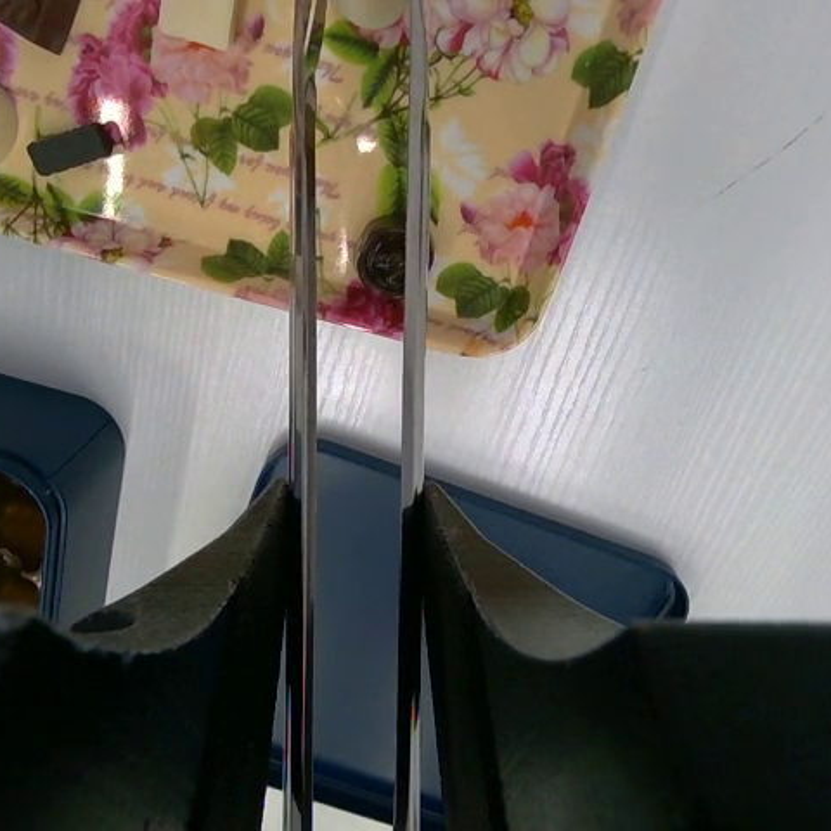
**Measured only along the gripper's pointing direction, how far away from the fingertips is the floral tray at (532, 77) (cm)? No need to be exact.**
About 13 cm.

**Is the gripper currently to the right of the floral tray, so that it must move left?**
No.

